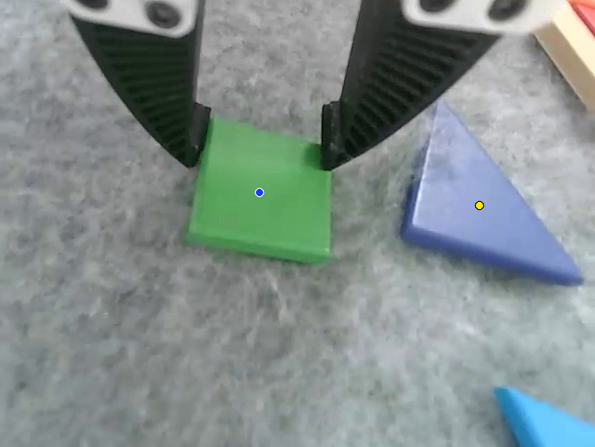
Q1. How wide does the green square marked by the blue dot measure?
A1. Measured across, the green square marked by the blue dot comes to 3.5 cm.

